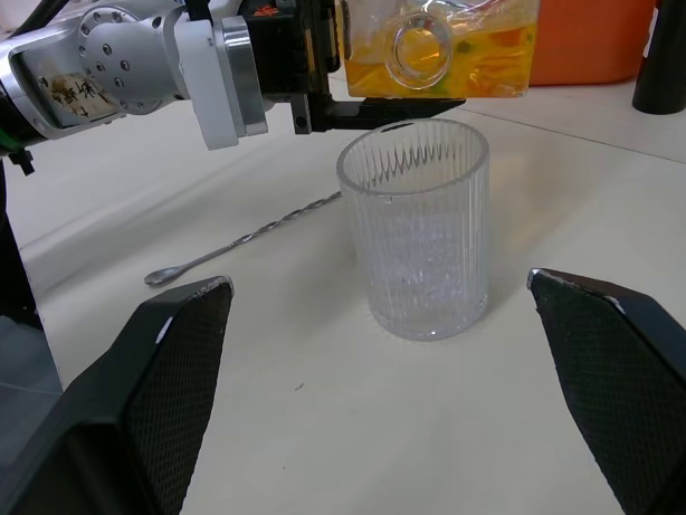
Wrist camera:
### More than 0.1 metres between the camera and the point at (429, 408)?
yes

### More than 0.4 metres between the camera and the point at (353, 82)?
no

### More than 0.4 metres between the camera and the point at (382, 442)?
no

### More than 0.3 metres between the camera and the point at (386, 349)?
no

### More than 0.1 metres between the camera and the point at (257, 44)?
yes

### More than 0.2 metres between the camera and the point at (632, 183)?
yes

